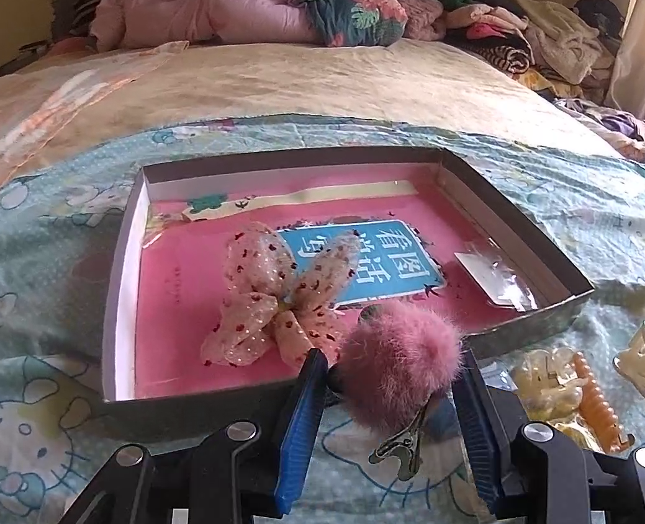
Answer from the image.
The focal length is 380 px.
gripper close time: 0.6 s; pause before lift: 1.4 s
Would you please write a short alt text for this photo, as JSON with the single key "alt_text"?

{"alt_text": "A gripper holds a fluffy pink hair clip in front of a shallow box containing a spotted bow, on a bed."}

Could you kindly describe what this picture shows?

A gripper with black and blue fingers holds a fluffy pink hair clip near an open shallow box with a spotted bow inside, set on a patterned cloth on a bed.

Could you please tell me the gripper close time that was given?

The gripper close time given is 0.6 s.

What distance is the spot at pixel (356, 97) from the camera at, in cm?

59.8 cm

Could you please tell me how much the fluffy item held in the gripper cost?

I'm sorry, but the photo can't show what it cost.

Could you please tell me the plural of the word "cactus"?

Cacti or cactuses.

